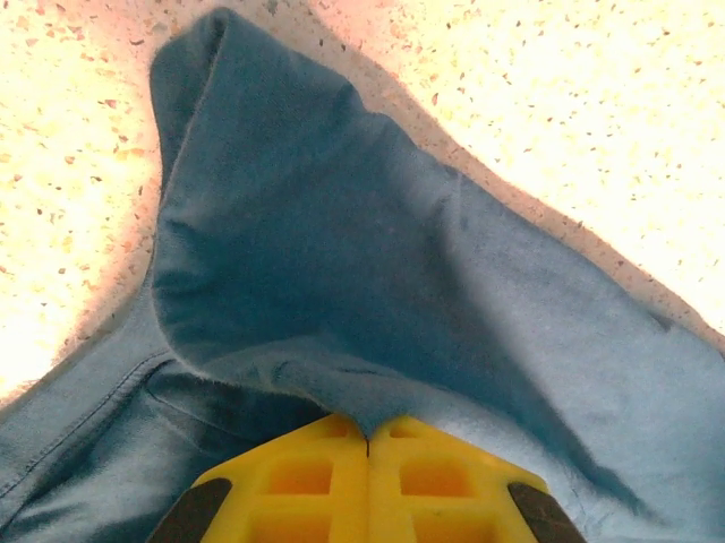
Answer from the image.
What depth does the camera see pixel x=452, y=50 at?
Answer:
~14.8 cm
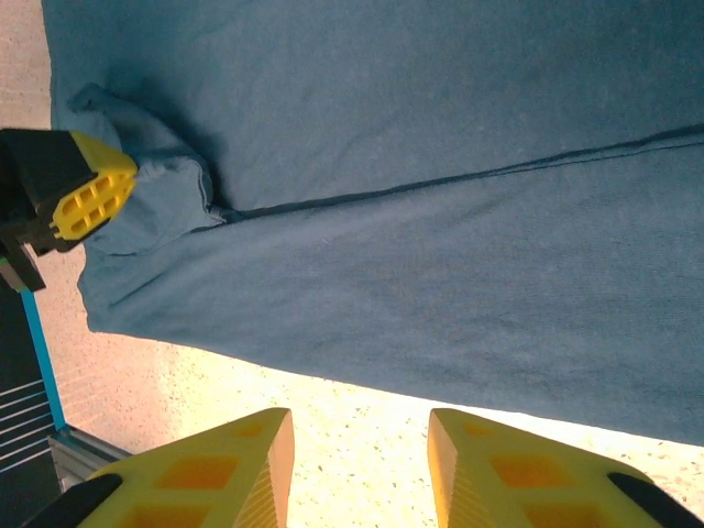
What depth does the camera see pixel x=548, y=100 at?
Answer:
~17.3 cm
